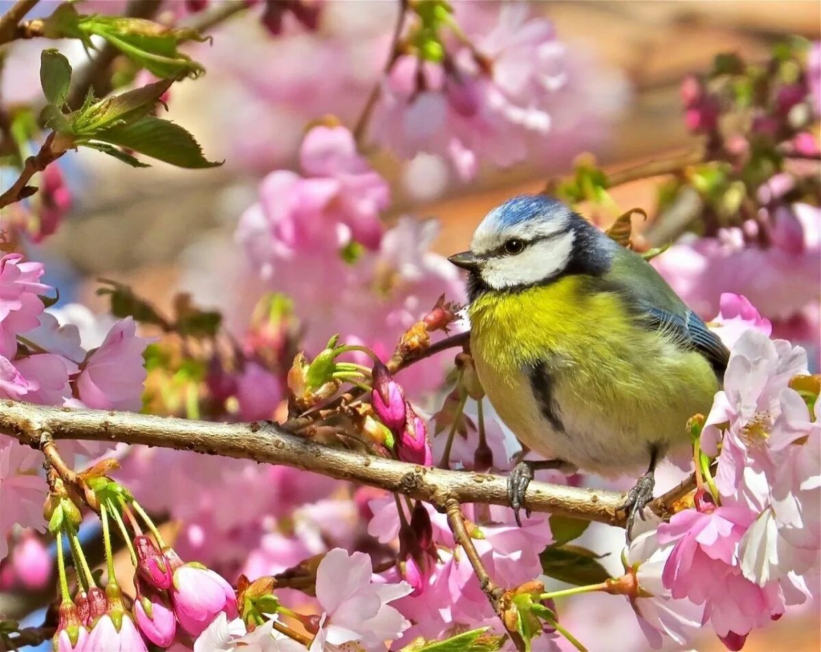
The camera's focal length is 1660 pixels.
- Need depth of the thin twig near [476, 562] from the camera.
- 0.349 metres
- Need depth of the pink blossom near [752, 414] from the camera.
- 0.347 metres
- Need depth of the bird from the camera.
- 0.458 metres
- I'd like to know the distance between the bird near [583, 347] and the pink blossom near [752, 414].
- 0.114 metres
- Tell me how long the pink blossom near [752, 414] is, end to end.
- 0.035 metres
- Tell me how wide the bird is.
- 0.060 metres
